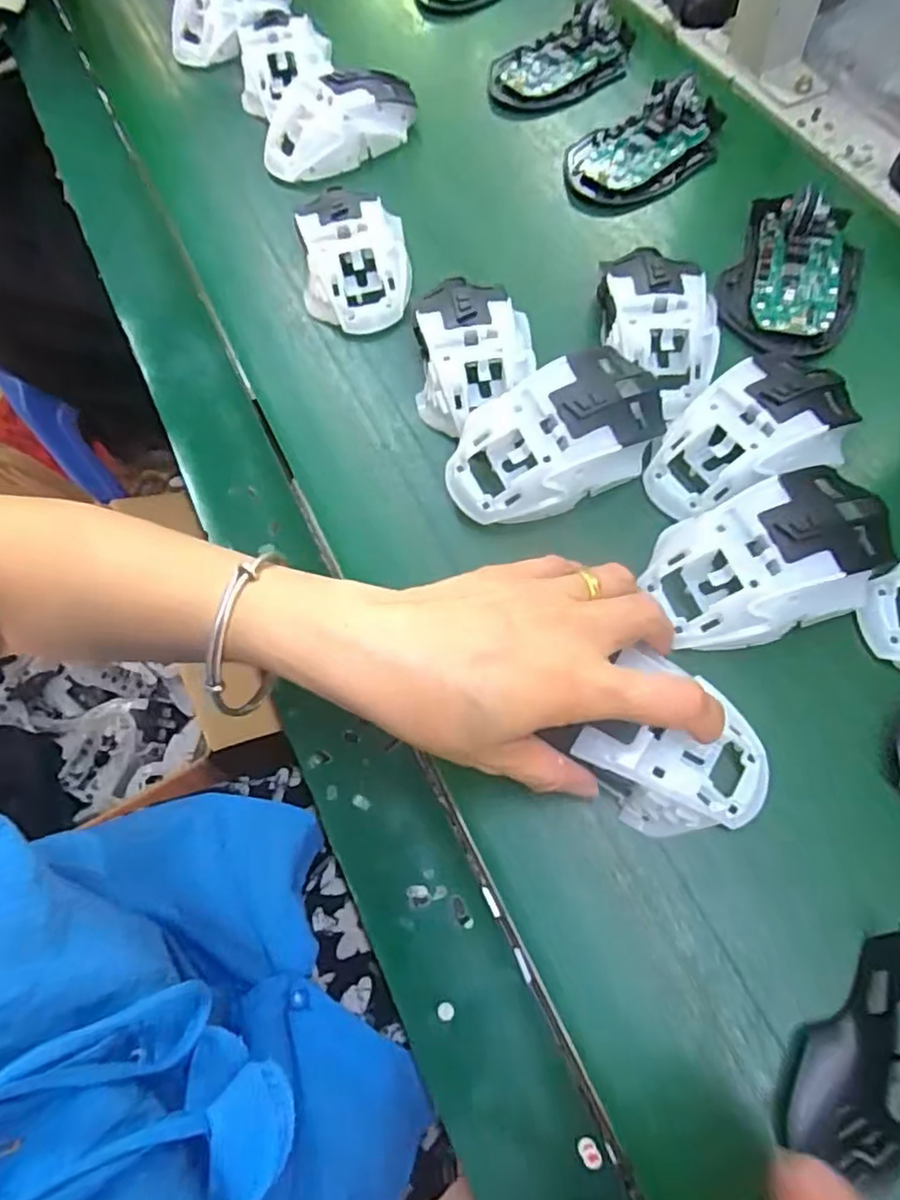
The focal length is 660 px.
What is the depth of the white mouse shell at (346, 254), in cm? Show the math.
Endpoints: (352, 193), (352, 337)
Real size ≈ 8.9 cm
Apparent size = 337 − 193 = 144 px
Depth = focal length × real size ÷ apparent size = 660 × 8.9 ÷ 144 = 40.8 cm
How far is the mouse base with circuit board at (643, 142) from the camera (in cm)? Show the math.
Endpoints: (575, 200), (711, 97)
Real size ≈ 11.3 cm
Apparent size = √((711 − 575)² + (200 − 97)²) = 171 px
Depth = focal length × real size ÷ apparent size = 660 × 11.3 ÷ 171 = 43.6 cm
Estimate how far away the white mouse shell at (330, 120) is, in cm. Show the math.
Endpoints: (263, 148), (417, 106)
Real size ≈ 11.1 cm
Apparent size = √((417 − 263)² + (148 − 106)²) = 160 px
Depth = focal length × real size ÷ apparent size = 660 × 11.1 ÷ 160 = 45.8 cm
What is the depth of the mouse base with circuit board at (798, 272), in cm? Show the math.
Endpoints: (807, 186), (806, 360)
Real size ≈ 10.0 cm
Apparent size = √((807 − 806)² + (360 − 186)²) = 174 px
Depth = focal length × real size ÷ apparent size = 660 × 10.0 ÷ 174 = 37.9 cm
